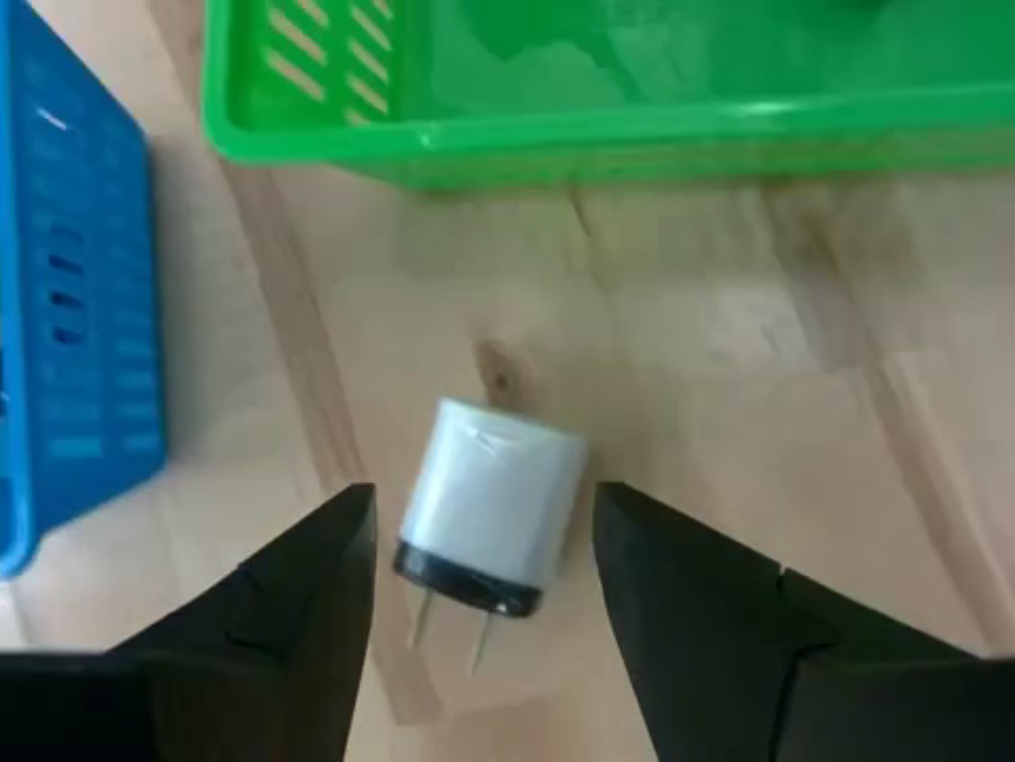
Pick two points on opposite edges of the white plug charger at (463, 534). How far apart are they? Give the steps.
Real size ≈ 2.7 cm
Edges: (407, 517), (557, 563)
Apparent size = √((557 − 407)² + (563 − 517)²) = 157 px
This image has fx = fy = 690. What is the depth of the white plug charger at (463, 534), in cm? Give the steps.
Distance from the camera = focal length × real size / apparent size = 690 × 2.7 / 157 = 11.9 cm
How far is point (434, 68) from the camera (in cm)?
14.7
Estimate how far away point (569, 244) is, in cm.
14.3
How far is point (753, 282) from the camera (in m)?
0.133
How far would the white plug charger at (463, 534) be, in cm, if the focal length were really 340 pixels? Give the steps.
Distance from the camera = focal length × real size / apparent size = 340 × 2.7 / 157 = 5.8 cm
